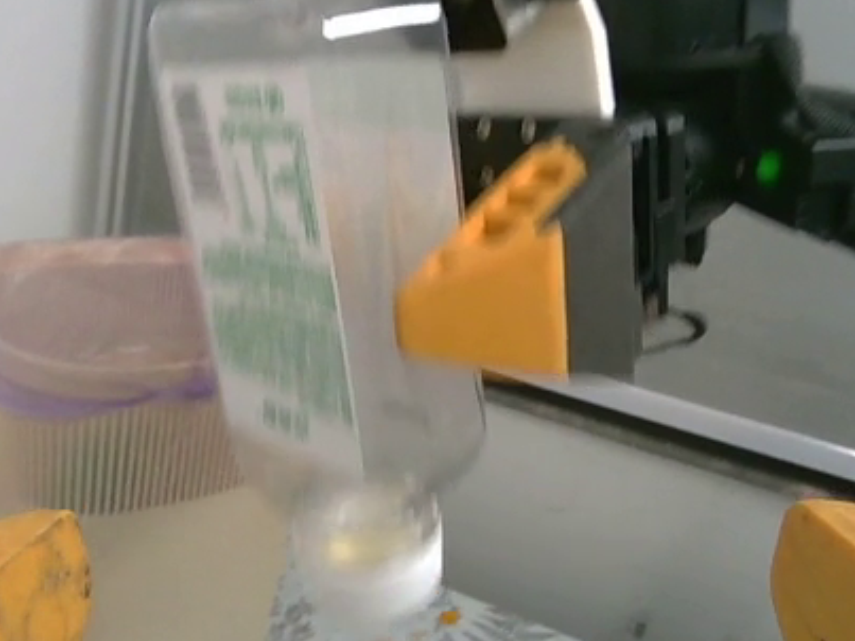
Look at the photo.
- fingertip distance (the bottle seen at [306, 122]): 0.095 m
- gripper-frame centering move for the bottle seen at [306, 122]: 0.024 m to the left / 0.022 m up
